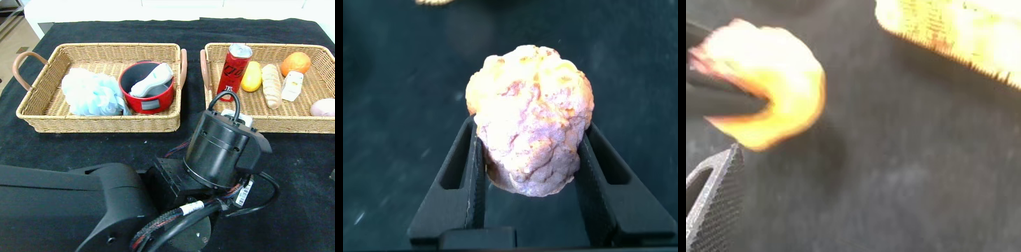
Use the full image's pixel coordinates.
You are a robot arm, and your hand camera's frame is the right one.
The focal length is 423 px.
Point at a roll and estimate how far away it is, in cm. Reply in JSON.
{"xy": [765, 83], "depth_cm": 24.4}
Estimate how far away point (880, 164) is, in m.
0.303
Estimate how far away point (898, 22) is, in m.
0.332
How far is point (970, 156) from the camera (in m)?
0.291
